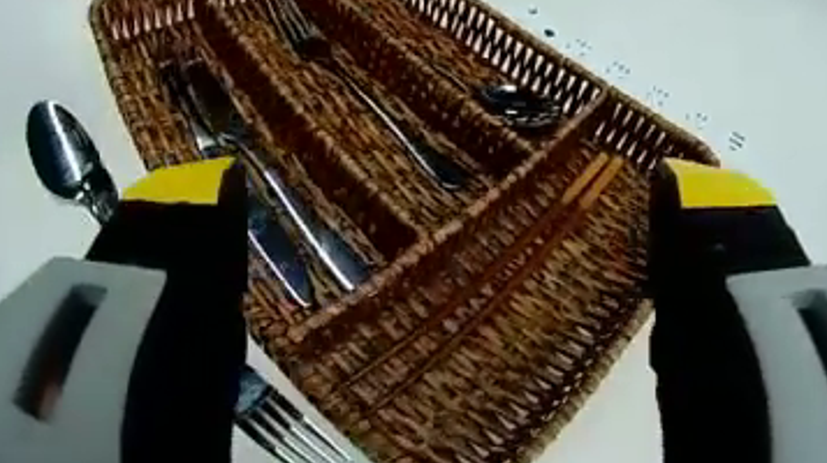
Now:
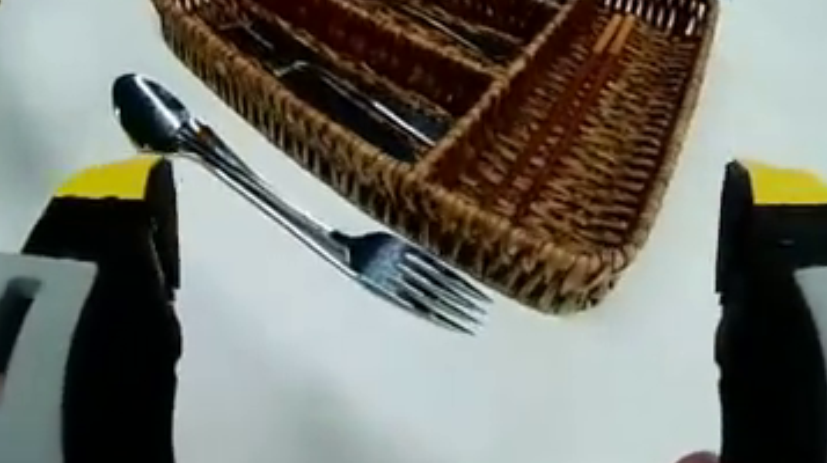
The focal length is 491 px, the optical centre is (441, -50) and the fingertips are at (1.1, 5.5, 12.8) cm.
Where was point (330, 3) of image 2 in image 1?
[268, 82]
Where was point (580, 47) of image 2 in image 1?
[548, 189]
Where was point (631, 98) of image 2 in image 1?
[585, 266]
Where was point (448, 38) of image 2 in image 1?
[398, 146]
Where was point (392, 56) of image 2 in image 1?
[321, 166]
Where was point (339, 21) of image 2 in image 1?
[276, 103]
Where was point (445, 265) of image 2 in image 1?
[304, 415]
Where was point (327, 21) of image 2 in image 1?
[267, 97]
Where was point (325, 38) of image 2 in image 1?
[263, 111]
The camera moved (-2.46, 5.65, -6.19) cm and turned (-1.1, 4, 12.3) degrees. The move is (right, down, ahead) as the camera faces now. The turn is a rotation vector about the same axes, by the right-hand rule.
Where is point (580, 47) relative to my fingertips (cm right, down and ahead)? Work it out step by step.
Match in image 1: (548, 189)
Lens distortion: too large to triangulate
Estimated depth ≈ 34.2 cm
Right of the camera ≈ 10.1 cm
Down from the camera ≈ 7.1 cm
Offset = (right, down, depth) − fingertips = (10.1, 7.1, 34.2) − (1.1, 5.5, 12.8) = (9.0, 1.6, 21.4) cm
If I closed now, would that point be between the fingertips? no
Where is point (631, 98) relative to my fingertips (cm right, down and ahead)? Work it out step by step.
Match in image 1: (585, 266)
Lens distortion: too large to triangulate
Estimated depth ≈ 29.5 cm
Right of the camera ≈ 12.4 cm
Down from the camera ≈ 9.8 cm
Offset = (right, down, depth) − fingertips = (12.4, 9.8, 29.5) − (1.1, 5.5, 12.8) = (11.3, 4.3, 16.7) cm
If I closed now, would that point be between the fingertips? no
